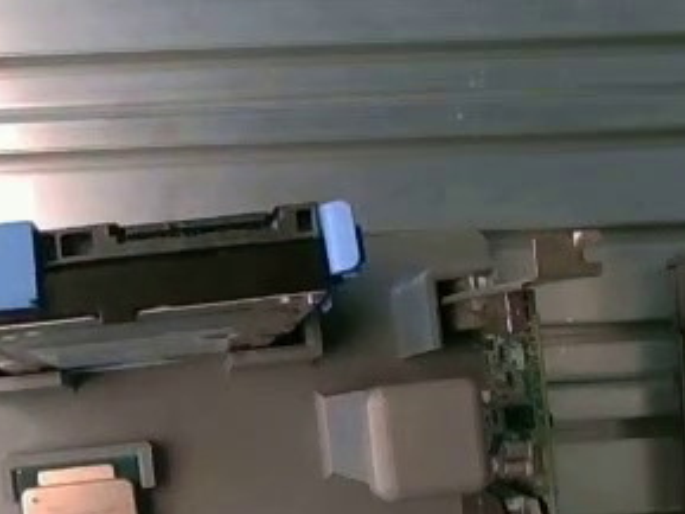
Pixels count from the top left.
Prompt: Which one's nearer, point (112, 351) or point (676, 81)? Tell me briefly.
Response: Closer: point (112, 351)

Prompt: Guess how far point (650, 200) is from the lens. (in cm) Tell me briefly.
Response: Close to 41.4 cm.

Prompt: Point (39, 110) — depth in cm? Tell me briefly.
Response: Around 38.1 cm.

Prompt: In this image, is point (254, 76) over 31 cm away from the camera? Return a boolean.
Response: True

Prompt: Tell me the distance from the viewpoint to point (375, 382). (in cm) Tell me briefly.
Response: Looks like 37.4 cm.

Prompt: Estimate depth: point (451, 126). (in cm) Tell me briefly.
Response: Maybe 40.7 cm.

